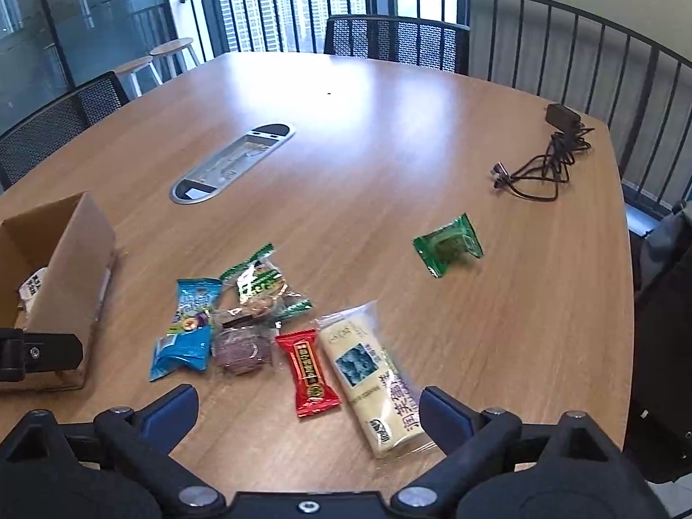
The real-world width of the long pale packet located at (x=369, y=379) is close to 4.2 cm.
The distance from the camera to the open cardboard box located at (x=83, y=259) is 33.1 cm.
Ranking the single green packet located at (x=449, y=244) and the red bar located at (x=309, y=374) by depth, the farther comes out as the single green packet.
